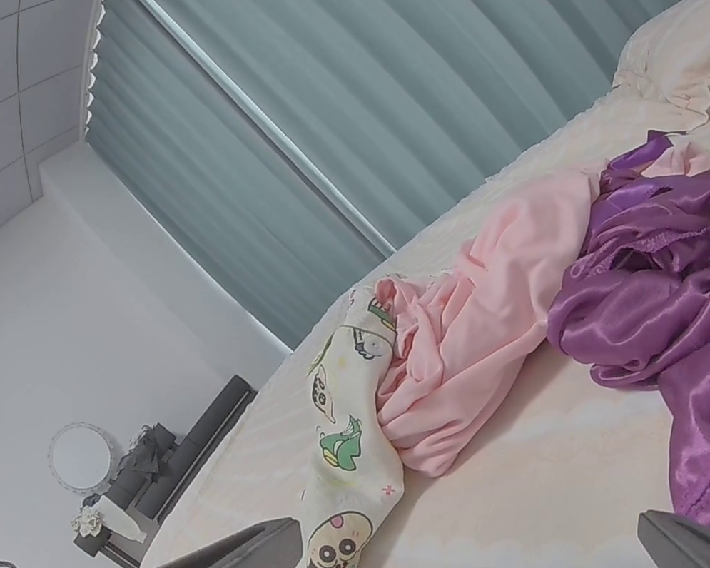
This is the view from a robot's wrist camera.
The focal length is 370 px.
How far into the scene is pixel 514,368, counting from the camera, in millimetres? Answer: Around 209 mm.
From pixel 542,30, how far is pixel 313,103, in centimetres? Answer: Around 102.3 cm.
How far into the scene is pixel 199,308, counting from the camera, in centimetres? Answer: Around 292.6 cm.
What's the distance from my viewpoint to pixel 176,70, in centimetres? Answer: Around 197.3 cm.
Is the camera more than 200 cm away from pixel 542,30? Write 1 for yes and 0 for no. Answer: 0
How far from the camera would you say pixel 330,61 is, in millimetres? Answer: Around 1518 mm.
